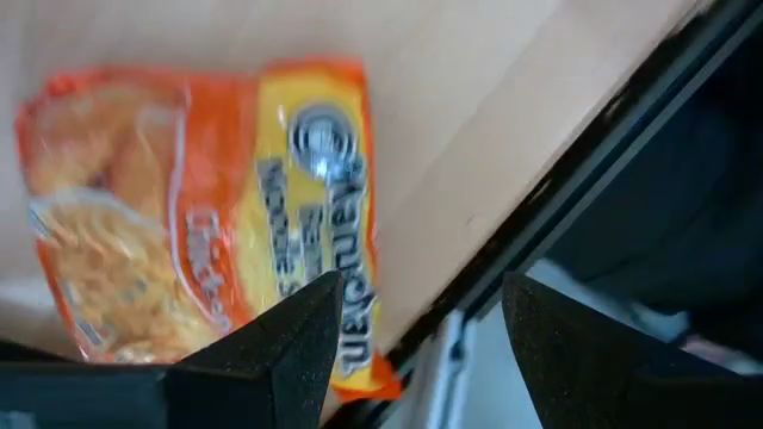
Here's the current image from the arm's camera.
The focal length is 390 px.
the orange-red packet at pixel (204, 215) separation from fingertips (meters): 0.06
